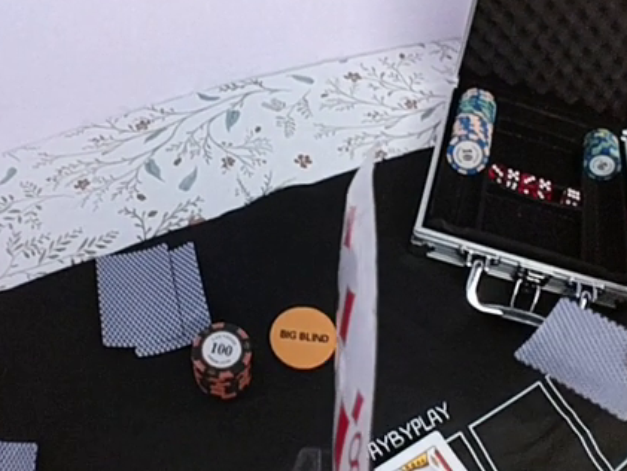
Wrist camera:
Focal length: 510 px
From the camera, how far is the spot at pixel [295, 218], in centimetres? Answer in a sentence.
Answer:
The spot at pixel [295, 218] lies at roughly 42 cm from the camera.
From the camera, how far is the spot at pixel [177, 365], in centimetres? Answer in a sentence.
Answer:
The spot at pixel [177, 365] lies at roughly 35 cm from the camera.
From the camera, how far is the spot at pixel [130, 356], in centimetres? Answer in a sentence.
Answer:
The spot at pixel [130, 356] lies at roughly 35 cm from the camera.
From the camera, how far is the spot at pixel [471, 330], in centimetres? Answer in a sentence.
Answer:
The spot at pixel [471, 330] lies at roughly 37 cm from the camera.
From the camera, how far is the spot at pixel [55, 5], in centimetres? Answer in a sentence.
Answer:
The spot at pixel [55, 5] lies at roughly 38 cm from the camera.
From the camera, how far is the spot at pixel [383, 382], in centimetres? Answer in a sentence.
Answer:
The spot at pixel [383, 382] lies at roughly 34 cm from the camera.
